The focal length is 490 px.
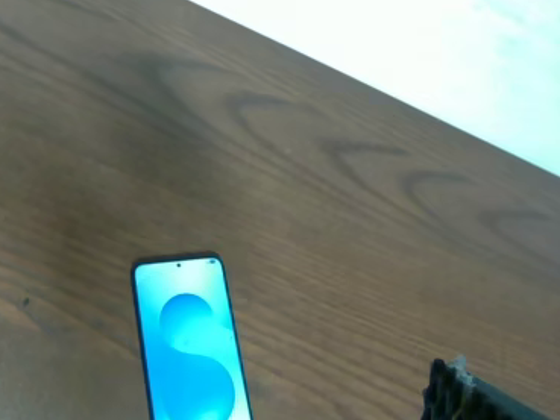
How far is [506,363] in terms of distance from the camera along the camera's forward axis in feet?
1.68

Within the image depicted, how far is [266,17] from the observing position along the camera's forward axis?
50.4 centimetres

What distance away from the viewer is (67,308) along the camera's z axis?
13.22 inches

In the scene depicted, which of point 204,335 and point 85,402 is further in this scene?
point 204,335

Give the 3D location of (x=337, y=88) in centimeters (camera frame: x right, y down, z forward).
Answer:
(5.9, -12.9, 54.4)

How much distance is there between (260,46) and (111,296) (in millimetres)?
303

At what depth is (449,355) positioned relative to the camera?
484 millimetres

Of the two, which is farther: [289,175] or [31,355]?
[289,175]

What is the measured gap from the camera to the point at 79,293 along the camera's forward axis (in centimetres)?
34.4

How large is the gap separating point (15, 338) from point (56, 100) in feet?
0.64

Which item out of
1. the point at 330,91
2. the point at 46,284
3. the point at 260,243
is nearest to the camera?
the point at 46,284

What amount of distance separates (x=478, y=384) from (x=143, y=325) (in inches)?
11.72

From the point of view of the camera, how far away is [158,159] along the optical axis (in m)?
0.41

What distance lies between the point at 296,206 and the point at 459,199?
205mm

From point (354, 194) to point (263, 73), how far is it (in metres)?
0.15

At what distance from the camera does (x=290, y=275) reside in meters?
0.43

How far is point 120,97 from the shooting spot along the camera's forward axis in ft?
1.37

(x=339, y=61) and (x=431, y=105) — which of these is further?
(x=431, y=105)

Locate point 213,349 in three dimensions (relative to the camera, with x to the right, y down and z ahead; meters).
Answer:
(-0.051, 0.106, 0.368)

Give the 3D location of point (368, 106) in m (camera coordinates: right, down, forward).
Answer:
(0.092, -0.111, 0.556)

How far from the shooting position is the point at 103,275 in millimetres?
356

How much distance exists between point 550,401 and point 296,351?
0.922ft

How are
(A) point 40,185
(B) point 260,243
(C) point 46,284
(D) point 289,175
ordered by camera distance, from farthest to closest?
(D) point 289,175
(B) point 260,243
(A) point 40,185
(C) point 46,284
